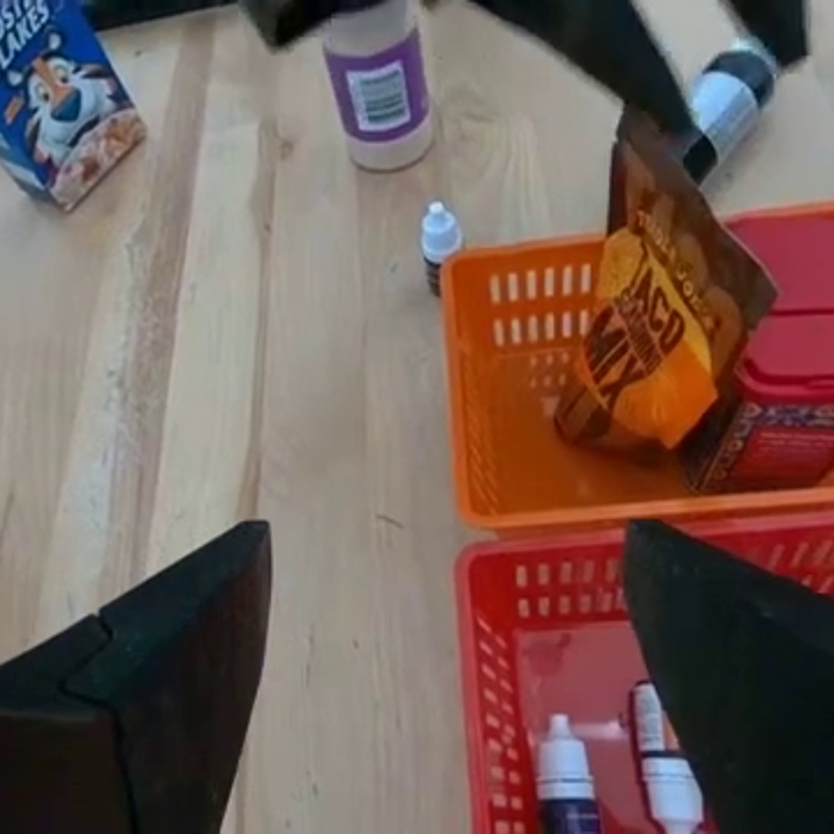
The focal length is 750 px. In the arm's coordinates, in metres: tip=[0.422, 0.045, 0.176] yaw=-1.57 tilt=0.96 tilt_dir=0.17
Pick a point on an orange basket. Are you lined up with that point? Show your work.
Orange basket: pixel (540, 485)
Spot straight below the gripper: (515, 739)
Gap right in the picture ≈ 0.017 m
Gap up in the picture ≈ 0.097 m
Picture right, in the arm's axes = (cos(yaw), sin(yaw)) = (cos(-1.57), sin(-1.57)) = (0.001, -1.000)
Picture up, in the arm's axes = (-sin(yaw), cos(yaw)) = (1.000, 0.001)
Move = gap right × picture right + gap up × picture up = 0.017 × (0.001, -1.000) + 0.097 × (1.000, 0.001) = (0.097, -0.017) m
Goal = tip + move = (0.422, 0.045) + (0.097, -0.017) = (0.519, 0.028) m
Distance to move = √(0.097² + (-0.017)²) = 0.098 m
Lined up (within 0.02 m)? 0.098 ≥ 0.02, so no
